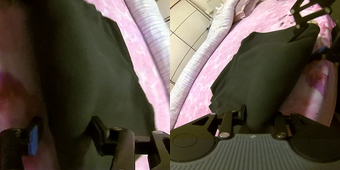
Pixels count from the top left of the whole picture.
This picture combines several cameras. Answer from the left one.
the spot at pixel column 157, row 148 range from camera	8 cm
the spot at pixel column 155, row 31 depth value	79 cm
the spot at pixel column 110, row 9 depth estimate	54 cm
